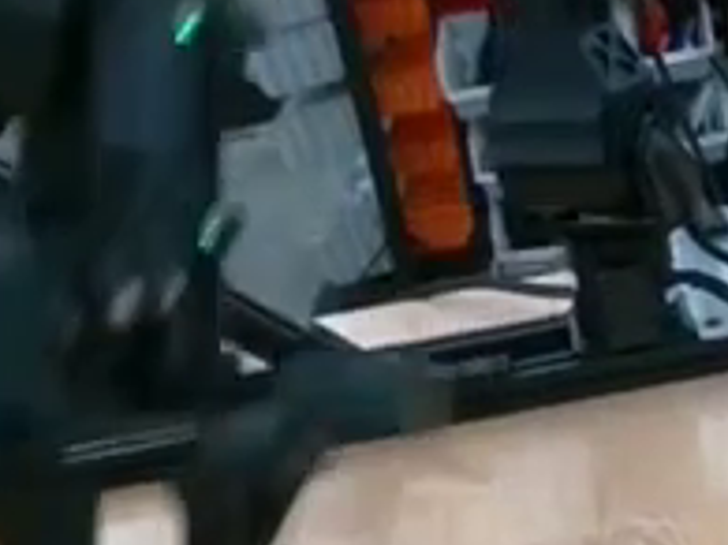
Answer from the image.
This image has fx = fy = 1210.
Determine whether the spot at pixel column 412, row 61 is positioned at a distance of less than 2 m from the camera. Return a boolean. False
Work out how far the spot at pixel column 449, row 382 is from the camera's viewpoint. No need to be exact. 63 cm
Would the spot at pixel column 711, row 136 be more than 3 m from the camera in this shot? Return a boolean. False
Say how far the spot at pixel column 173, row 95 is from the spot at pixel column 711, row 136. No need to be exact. 200 cm
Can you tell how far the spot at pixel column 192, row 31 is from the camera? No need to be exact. 36 cm
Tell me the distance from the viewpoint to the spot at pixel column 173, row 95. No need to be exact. 35 cm
